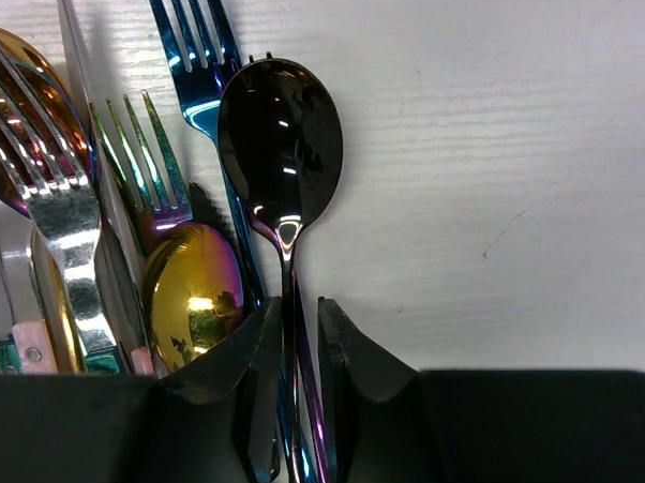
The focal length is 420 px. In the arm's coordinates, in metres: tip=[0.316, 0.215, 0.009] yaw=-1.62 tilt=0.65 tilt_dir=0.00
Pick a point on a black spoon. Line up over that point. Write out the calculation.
Black spoon: pixel (279, 122)
Where the gripper would land: (299, 305)
Gap right in the picture ≈ -0.004 m
Gap up in the picture ≈ 0.062 m
Picture right, in the arm's axes = (cos(yaw), sin(yaw)) = (cos(-1.62), sin(-1.62)) = (-0.049, -0.999)
Picture up, in the arm's axes = (-sin(yaw), cos(yaw)) = (0.999, -0.049)
Move = gap right × picture right + gap up × picture up = -0.004 × (-0.049, -0.999) + 0.062 × (0.999, -0.049) = (0.062, 0.001) m
Target = tip + move = (0.316, 0.215) + (0.062, 0.001) = (0.378, 0.216) m
Distance to move = √(0.062² + 0.001²) = 0.062 m
Already lined up (within 0.02 m)? 0.062 ≥ 0.02, so no
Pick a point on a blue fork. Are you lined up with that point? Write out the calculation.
Blue fork: pixel (200, 87)
Where the gripper would land: (299, 305)
Gap right in the picture ≈ -0.031 m
Gap up in the picture ≈ 0.075 m
Picture right, in the arm's axes = (cos(yaw), sin(yaw)) = (cos(-1.62), sin(-1.62)) = (-0.049, -0.999)
Picture up, in the arm's axes = (-sin(yaw), cos(yaw)) = (0.999, -0.049)
Move = gap right × picture right + gap up × picture up = -0.031 × (-0.049, -0.999) + 0.075 × (0.999, -0.049) = (0.076, 0.027) m
Target = tip + move = (0.316, 0.215) + (0.076, 0.027) = (0.392, 0.242) m
Distance to move = √(0.076² + 0.027²) = 0.081 m
Lined up (within 0.02 m)? 0.081 ≥ 0.02, so no
